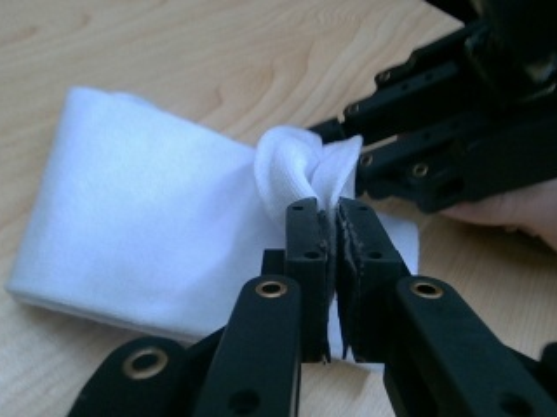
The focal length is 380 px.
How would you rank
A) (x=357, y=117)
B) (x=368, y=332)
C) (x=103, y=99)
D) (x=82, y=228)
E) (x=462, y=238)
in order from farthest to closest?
1. (x=462, y=238)
2. (x=357, y=117)
3. (x=103, y=99)
4. (x=82, y=228)
5. (x=368, y=332)

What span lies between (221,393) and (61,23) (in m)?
0.255

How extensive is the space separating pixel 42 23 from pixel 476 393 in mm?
273

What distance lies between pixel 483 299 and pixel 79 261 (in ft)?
0.558

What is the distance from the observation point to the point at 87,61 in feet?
0.696

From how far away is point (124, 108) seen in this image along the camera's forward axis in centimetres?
13.8

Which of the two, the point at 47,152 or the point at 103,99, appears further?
the point at 47,152

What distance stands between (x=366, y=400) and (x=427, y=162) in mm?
89

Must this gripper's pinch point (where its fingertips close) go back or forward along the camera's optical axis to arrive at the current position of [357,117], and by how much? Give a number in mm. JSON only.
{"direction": "forward", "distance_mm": 54}

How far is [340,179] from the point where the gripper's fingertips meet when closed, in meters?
0.019

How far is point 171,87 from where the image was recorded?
0.216 meters

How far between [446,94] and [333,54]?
15.3 cm

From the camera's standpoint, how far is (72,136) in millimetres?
123

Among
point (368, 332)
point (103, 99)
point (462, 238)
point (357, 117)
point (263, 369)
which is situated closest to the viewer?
point (263, 369)

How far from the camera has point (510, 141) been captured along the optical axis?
12.2 cm

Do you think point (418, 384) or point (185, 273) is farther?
point (185, 273)

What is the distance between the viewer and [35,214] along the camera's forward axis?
10.6cm

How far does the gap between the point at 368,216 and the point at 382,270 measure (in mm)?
20

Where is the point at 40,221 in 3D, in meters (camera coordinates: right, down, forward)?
(-0.064, 0.004, 0.103)

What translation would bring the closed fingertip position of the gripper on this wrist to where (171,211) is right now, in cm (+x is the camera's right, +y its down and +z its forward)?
(-4.7, -0.7, 0.8)

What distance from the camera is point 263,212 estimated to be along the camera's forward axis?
0.133 meters

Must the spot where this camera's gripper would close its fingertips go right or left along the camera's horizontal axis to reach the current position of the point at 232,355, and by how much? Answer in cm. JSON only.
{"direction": "left", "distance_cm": 2.0}

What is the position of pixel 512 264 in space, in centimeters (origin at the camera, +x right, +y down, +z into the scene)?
(12.4, 3.0, 19.6)

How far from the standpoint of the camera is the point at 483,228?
0.683 ft

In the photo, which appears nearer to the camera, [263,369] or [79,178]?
[263,369]

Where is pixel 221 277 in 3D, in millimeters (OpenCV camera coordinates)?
(-18, 22, 119)

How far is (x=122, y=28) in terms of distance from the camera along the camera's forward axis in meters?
0.240
